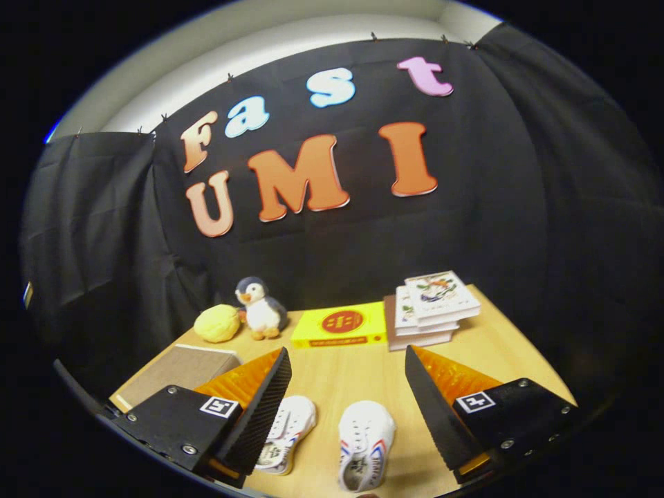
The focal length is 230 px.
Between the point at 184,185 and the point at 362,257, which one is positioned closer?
the point at 362,257

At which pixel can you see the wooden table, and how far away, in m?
(346, 376), 0.413 m

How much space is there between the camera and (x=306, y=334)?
1.851 ft

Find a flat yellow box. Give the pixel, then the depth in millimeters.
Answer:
(340, 325), 576 millimeters

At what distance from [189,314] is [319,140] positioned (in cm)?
119.2

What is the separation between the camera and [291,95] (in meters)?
0.724

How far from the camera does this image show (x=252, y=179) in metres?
0.848

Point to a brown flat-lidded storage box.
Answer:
(180, 371)

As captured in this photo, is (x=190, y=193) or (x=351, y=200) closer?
(x=351, y=200)

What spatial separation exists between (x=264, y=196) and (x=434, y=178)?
2.087 ft

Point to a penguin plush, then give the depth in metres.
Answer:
(261,310), 0.658 metres

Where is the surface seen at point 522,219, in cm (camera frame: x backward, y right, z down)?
(-62.2, 70.8, -13.8)

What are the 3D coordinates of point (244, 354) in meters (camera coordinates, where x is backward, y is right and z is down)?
(-0.561, -0.261, 0.348)

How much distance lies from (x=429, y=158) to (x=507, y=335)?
0.676 m

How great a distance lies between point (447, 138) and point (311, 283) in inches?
32.51

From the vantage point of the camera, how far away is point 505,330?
392mm

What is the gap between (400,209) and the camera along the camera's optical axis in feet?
2.461

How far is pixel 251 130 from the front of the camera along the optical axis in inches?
31.60

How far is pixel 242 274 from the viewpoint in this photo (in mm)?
991

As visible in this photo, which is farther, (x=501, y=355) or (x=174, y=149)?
(x=174, y=149)

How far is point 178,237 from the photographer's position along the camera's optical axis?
1.035m
